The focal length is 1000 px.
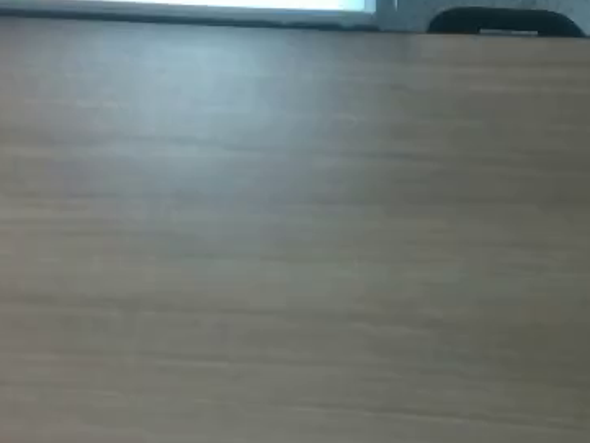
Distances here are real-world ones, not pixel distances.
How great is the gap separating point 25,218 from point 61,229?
0.060 feet

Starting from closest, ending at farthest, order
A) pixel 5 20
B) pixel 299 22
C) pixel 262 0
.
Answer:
pixel 262 0 < pixel 299 22 < pixel 5 20

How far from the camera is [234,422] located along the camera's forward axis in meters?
0.49

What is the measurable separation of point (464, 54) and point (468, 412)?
172mm

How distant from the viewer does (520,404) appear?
47.9 centimetres

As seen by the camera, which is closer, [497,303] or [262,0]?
[262,0]

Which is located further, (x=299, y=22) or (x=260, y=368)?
(x=260, y=368)

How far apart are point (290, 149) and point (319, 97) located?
0.093 feet

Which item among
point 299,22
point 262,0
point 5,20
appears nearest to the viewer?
point 262,0

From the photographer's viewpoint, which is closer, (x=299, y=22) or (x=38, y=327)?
(x=299, y=22)

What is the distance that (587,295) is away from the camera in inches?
18.49

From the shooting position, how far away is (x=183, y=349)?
0.49 meters

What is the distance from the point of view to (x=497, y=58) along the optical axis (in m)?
0.46

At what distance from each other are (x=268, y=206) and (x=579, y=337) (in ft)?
0.53

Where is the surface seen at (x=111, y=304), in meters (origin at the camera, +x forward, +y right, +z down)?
(0.495, -0.090, 0.041)

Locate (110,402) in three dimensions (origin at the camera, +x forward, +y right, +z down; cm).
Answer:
(50.1, -9.2, 9.1)

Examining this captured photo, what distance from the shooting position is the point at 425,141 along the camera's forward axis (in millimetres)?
470

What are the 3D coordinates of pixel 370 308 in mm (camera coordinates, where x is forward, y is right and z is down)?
(482, 36, 42)

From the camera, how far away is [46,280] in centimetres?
49.7

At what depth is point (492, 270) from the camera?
18.63 inches

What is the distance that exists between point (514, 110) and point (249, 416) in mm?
196

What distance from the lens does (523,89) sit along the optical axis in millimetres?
462

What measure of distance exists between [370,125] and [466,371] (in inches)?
5.05
